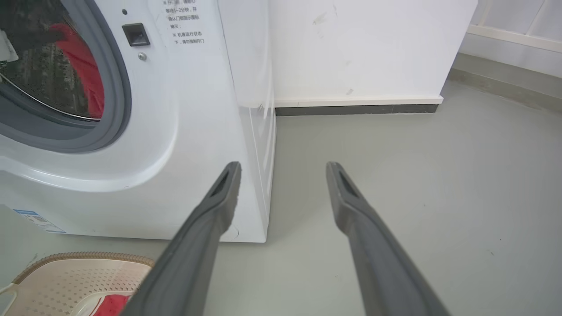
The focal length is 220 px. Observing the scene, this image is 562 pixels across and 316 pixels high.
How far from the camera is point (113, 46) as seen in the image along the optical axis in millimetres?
237

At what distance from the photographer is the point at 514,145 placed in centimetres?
73.3

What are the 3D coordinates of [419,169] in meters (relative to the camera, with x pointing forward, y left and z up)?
(0.689, -0.452, -0.044)

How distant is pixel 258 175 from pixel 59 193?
0.400 metres

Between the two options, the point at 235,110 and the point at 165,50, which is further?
the point at 235,110

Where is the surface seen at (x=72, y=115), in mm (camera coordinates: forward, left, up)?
(404, 403, 79)

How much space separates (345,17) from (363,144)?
0.432 m

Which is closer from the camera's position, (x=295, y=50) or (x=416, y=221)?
(x=416, y=221)

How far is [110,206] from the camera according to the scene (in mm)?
431

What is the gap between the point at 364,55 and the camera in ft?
2.515

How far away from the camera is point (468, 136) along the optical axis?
782mm

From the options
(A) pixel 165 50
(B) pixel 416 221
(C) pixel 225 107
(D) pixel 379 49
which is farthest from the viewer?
(D) pixel 379 49

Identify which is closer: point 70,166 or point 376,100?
point 70,166

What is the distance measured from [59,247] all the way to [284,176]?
0.658 meters

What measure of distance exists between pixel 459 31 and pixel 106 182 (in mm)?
1070

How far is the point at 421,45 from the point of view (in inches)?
28.49

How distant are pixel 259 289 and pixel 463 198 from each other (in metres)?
0.612

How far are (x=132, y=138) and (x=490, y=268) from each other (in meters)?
0.776

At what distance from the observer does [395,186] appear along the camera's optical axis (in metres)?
0.645

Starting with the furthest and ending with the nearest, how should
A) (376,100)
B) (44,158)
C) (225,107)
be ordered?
(376,100) → (44,158) → (225,107)

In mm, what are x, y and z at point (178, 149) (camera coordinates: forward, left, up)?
(311, 146, 8)

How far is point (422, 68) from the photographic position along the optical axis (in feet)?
2.545

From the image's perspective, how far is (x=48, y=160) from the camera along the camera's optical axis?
374mm
